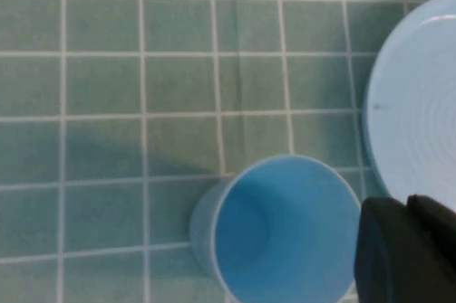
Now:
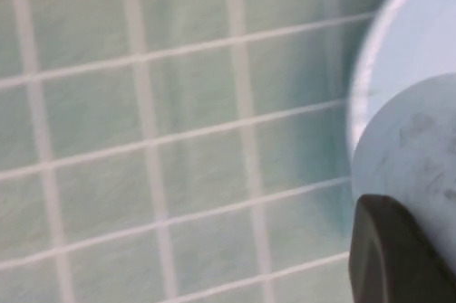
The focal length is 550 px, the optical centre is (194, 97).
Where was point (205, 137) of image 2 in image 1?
[258, 119]
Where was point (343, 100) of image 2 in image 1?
[356, 109]
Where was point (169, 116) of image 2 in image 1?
[233, 100]
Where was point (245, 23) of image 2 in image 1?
[286, 45]
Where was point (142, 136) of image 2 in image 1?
[214, 111]
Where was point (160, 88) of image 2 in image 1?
[228, 79]
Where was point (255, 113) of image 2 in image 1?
[294, 108]
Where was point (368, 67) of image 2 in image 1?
[373, 86]
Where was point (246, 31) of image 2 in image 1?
[289, 50]
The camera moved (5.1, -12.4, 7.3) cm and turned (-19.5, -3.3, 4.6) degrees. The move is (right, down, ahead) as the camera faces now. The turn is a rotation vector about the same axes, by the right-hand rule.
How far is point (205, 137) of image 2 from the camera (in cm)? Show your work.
Same point in image 1: (258, 119)
Lens distortion: small
Without the rotation = (258, 119) rotated by (19.5, 3.3, -4.6) degrees = (288, -81)
Parallax in y = -81 - 137 = -218 px
Pixels from centre = -81 - 97 = -178 px
Depth = (focal length × move down - pixels from centre × move ahead) / parallax = (550 × (-12.4) - (-178) × 7.3) / (-218) = (-6820 - (-1299.4)) / (-218) = -5520.6 / (-218) = 25.3 cm
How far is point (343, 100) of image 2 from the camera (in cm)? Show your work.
Same point in image 1: (356, 109)
Lens distortion: small
Without the rotation = (356, 109) rotated by (19.5, 3.3, -4.6) degrees = (394, -102)
Parallax in y = -102 - 100 = -202 px
Pixels from centre = -102 - 97 = -199 px
Depth = (focal length × move down - pixels from centre × move ahead) / parallax = (550 × (-12.4) - (-199) × 7.3) / (-202) = (-6820 - (-1452.7)) / (-202) = -5367.3 / (-202) = 26.6 cm
